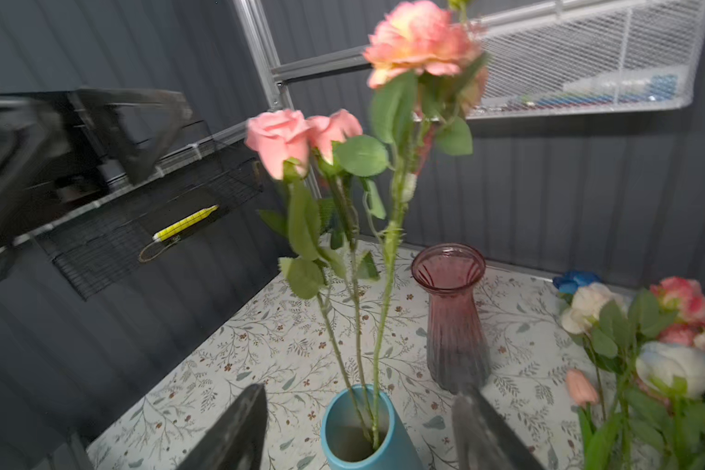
Would nudging the pink rose at [277, 129] a little to the left in the camera's view make the gap between the pink rose at [277, 129] and the gripper larger or smaller?
=> larger
If this photo were rotated 90 degrees counterclockwise, would the pink rose at [277, 129] end up above or below the vase at [449, 266]?
=> below
To bring the vase at [449, 266] and the gripper together by moving only the vase at [449, 266], which way should it go in the camera view: left or right?
=> left
With image rows numbered from the top starting at zero, is the row number of the vase at [449, 266] smaller than that of the pink rose at [277, 129]?
=> no
